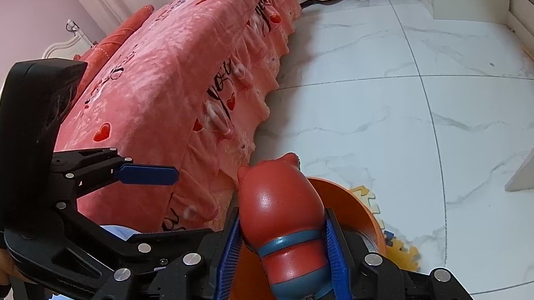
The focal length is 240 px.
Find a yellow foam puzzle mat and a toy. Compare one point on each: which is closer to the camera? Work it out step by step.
Yellow foam puzzle mat: at (403, 248), depth ~ 51.5 cm
Toy: at (280, 213), depth ~ 9.8 cm
Depths: 9.8 < 51.5
Closer to the camera: toy
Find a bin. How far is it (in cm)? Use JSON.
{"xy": [361, 206], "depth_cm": 26.6}
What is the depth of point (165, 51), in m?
0.494
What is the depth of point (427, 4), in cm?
98.7
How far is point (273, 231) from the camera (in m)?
0.097
